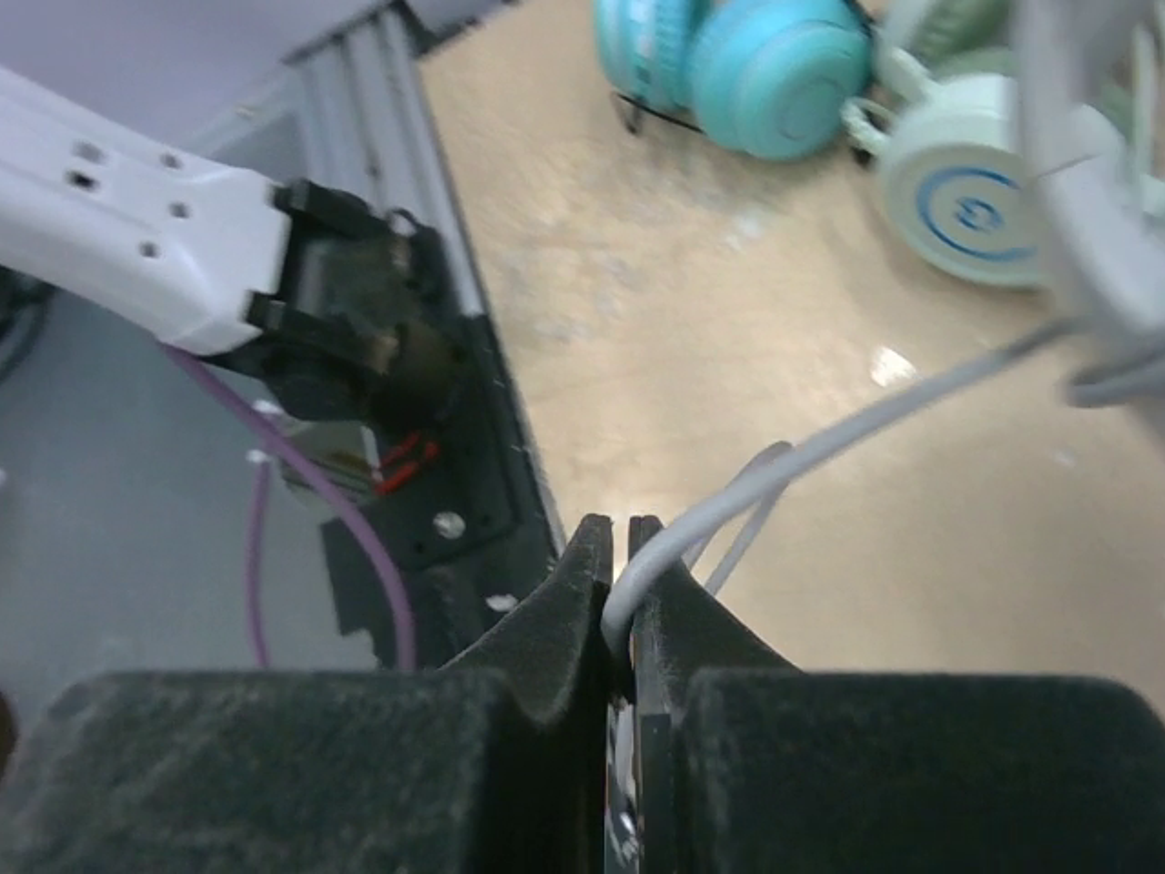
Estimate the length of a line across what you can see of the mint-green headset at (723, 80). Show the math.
Physical span ≈ 13.0 cm
Edge pixels: (610, 80), (867, 80)
Apparent span = 867 - 610 = 257 px
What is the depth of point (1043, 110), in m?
0.136
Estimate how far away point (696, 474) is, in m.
0.390
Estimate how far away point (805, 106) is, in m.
0.369
